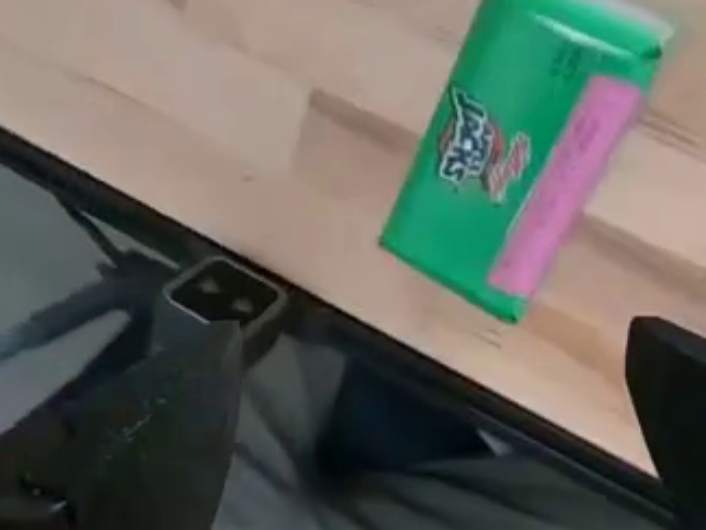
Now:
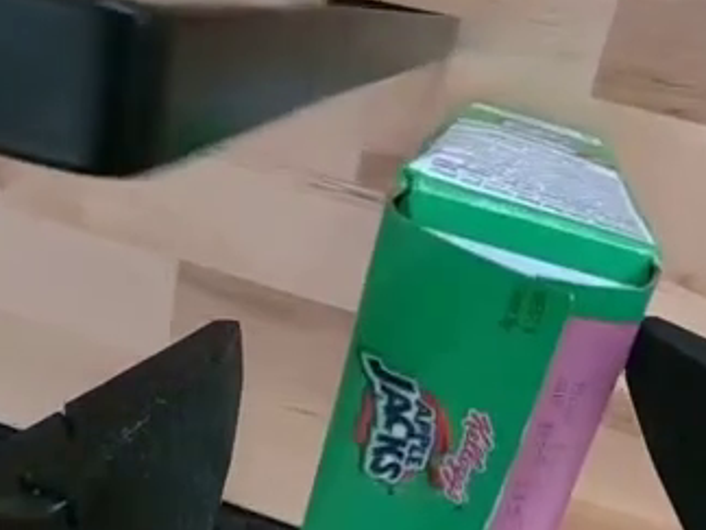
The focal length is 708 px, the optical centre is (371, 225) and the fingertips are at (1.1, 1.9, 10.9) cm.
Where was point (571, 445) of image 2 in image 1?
[583, 169]
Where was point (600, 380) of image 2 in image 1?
[610, 126]
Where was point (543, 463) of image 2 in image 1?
[562, 179]
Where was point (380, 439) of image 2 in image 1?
[454, 150]
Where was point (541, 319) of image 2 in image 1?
[575, 69]
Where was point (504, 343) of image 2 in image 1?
[548, 85]
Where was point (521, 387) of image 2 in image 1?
[554, 119]
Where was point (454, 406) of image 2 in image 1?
[507, 129]
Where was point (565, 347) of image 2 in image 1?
[588, 95]
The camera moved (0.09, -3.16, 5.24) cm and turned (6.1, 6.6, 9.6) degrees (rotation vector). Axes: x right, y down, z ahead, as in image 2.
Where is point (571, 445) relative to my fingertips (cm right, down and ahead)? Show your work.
In image 1: (583, 169)
Lens distortion: small
Without the rotation = (583, 169) rotated by (-6.1, -6.6, -9.6) degrees = (491, 218)
Disparity in y = 218 - 445 = -227 px
Pixels from centre = 218 - 225 = -7 px
Depth = (focal length × move down - pixels from centre × move ahead) / disparity = (708 × (-3.16) - (-7) × 5.24) / (-227) = (-2237.28 - (-36.68)) / (-227) = -2200.6 / (-227) = 9.7 cm
Right of the camera = (x - centre x) × depth / focal length = (571 - 371) × 9.7 / 708 = 2.7 cm
Down from the camera = (y - centre y) × depth / focal length = (445 - 225) × 9.7 / 708 = 3.0 cm
From the fingertips = (right, down, depth) - fingertips = (2.7, 3.0, 9.7) - (1.1, 1.9, 10.9) = (1.6, 1.1, -1.2) cm
Would closing now pinch that exact spot? yes
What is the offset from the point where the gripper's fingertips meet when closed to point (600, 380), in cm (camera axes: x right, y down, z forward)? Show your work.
In image 1: (610, 126)
Lens distortion: small
Without the rotation = (610, 126) rotated by (-6.1, -6.6, -9.6) degrees = (508, 173)
Disparity in y = 173 - 380 = -207 px
Pixels from centre = 173 - 225 = -52 px
Depth = (focal length × move down - pixels from centre × move ahead) / disparity = (708 × (-3.16) - (-52) × 5.24) / (-207) = (-2237.28 - (-272.48)) / (-207) = -1964.8 / (-207) = 9.5 cm
Right of the camera = (x - centre x) × depth / focal length = (600 - 371) × 9.5 / 708 = 3.1 cm
Down from the camera = (y - centre y) × depth / focal length = (380 - 225) × 9.5 / 708 = 2.1 cm
From the fingertips = (right, down, depth) - fingertips = (3.1, 2.1, 9.5) - (1.1, 1.9, 10.9) = (2.0, 0.2, -1.4) cm
Would closing now pinch that exact spot? maybe
